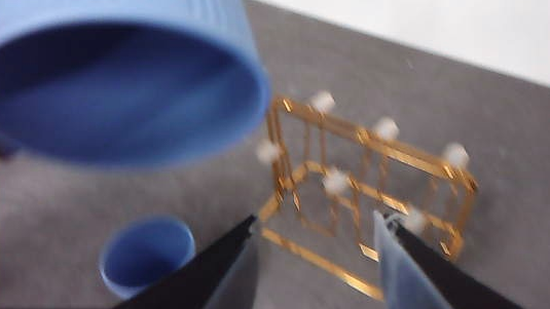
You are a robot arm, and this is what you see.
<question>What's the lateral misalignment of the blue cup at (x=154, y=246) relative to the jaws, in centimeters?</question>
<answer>Left: 17.5 centimeters</answer>
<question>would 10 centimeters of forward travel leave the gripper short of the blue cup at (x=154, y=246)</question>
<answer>Yep</answer>
